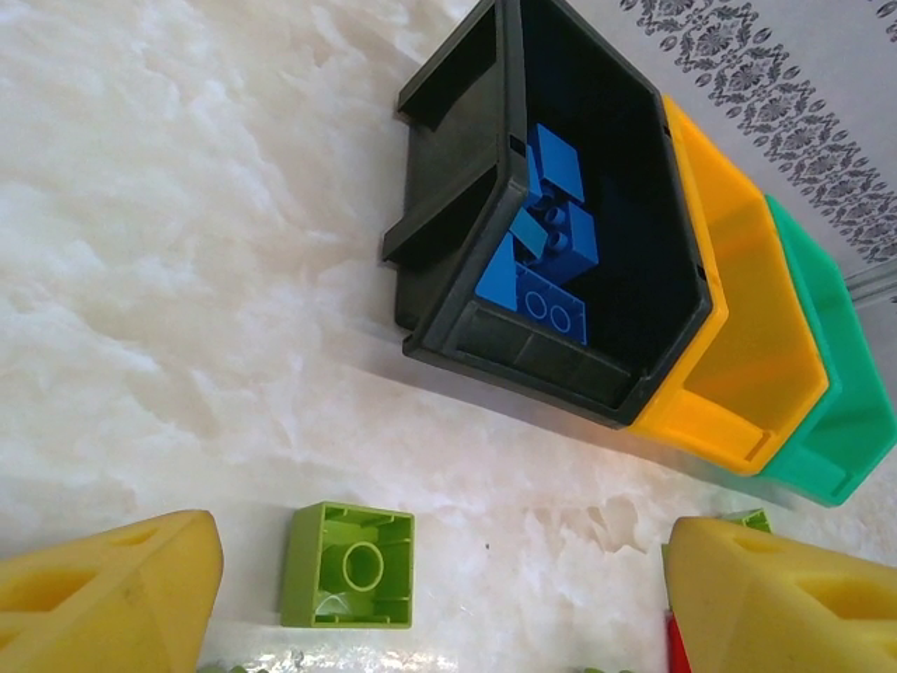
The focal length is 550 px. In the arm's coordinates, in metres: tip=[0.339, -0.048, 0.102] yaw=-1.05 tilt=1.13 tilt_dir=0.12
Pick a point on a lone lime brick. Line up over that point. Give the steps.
Lone lime brick: at (351, 565)
Where the gripper would land: (240, 585)
Offset right in the image ≈ 0.026 m
Offset up in the image ≈ 0.007 m
Image right, in the arm's axes = (cos(yaw), sin(yaw)) = (cos(-1.05), sin(-1.05)) = (0.498, -0.867)
Image up, in the arm's axes = (-sin(yaw), cos(yaw)) = (0.867, 0.498)
Move = offset right × image right + offset up × image up = 0.026 × (0.498, -0.867) + 0.007 × (0.867, 0.498) = (0.019, -0.019) m
Target = tip + move = (0.339, -0.048) + (0.019, -0.019) = (0.358, -0.067) m
Length of the move = √(0.019² + (-0.019)²) = 0.027 m
Lined up before moving (within 0.02 m)? 0.027 ≥ 0.02, so no
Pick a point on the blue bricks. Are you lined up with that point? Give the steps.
Blue bricks: at (547, 246)
Where the gripper would land: (240, 585)
Offset right in the image ≈ 0.111 m
Offset up in the image ≈ 0.159 m
Image right, in the arm's axes = (cos(yaw), sin(yaw)) = (cos(-1.05), sin(-1.05)) = (0.498, -0.867)
Image up, in the arm's axes = (-sin(yaw), cos(yaw)) = (0.867, 0.498)
Move = offset right × image right + offset up × image up = 0.111 × (0.498, -0.867) + 0.159 × (0.867, 0.498) = (0.193, -0.017) m
Target = tip + move = (0.339, -0.048) + (0.193, -0.017) = (0.532, -0.065) m
Length of the move = √(0.193² + (-0.017)²) = 0.194 m
Lined up (within 0.02 m)? 0.194 ≥ 0.02, so no
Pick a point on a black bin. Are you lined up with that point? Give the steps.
Black bin: at (463, 225)
Where the gripper would land: (240, 585)
Offset right in the image ≈ 0.036 m
Offset up in the image ≈ 0.115 m
Image right, in the arm's axes = (cos(yaw), sin(yaw)) = (cos(-1.05), sin(-1.05)) = (0.498, -0.867)
Image up, in the arm's axes = (-sin(yaw), cos(yaw)) = (0.867, 0.498)
Move = offset right × image right + offset up × image up = 0.036 × (0.498, -0.867) + 0.115 × (0.867, 0.498) = (0.118, 0.026) m
Target = tip + move = (0.339, -0.048) + (0.118, 0.026) = (0.457, -0.022) m
Length of the move = √(0.118² + 0.026²) = 0.121 m
Lined up (within 0.02 m)? 0.121 ≥ 0.02, so no
